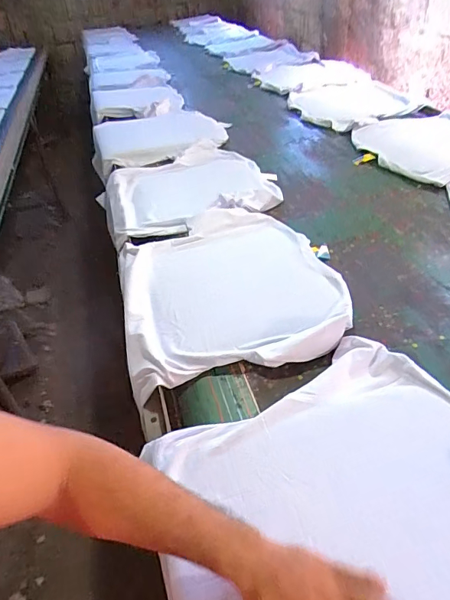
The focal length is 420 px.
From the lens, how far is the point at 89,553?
138.0 cm

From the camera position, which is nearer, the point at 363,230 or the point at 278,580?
the point at 278,580

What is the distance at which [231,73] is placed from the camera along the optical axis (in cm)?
249.3

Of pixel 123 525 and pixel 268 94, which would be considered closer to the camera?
pixel 123 525

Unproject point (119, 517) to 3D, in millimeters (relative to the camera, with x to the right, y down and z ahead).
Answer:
(-105, 217, 424)

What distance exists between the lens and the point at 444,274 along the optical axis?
919mm

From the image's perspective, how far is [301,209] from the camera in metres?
1.200

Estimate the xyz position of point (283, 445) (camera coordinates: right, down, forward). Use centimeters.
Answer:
(8.5, 21.1, 61.5)

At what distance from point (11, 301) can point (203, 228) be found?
1559 mm

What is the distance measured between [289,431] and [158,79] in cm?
230.7

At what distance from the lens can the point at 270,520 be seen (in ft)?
1.781

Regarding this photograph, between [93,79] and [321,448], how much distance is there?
8.111 feet

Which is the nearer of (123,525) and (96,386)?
(123,525)

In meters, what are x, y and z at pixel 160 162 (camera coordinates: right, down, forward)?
(-0.228, -0.484, 1.497)

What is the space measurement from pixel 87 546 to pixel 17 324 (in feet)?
3.879

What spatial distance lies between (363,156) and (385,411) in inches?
37.72

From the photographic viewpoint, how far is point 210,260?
1.034m

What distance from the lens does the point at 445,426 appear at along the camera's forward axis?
2.056 feet

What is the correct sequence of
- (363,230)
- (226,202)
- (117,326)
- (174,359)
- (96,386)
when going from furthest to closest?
(117,326) → (96,386) → (226,202) → (363,230) → (174,359)

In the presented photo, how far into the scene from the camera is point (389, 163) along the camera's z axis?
1309 mm

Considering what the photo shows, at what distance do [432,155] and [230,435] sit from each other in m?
1.132

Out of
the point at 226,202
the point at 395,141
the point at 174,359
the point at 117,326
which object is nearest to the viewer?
the point at 174,359

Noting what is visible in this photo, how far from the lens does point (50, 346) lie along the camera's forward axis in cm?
209.4
